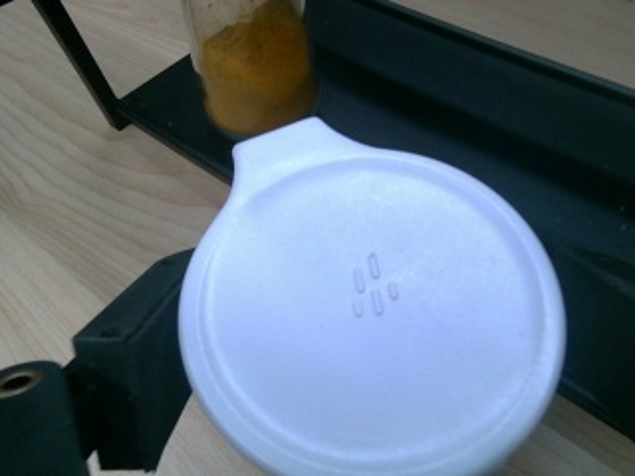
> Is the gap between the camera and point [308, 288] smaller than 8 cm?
Yep
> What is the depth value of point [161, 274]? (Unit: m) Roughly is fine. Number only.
0.08
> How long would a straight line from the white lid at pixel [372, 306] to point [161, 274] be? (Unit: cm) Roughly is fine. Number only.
4
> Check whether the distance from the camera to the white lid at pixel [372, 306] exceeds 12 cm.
Nope
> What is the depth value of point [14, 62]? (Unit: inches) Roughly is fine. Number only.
13
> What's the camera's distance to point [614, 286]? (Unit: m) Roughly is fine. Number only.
0.07
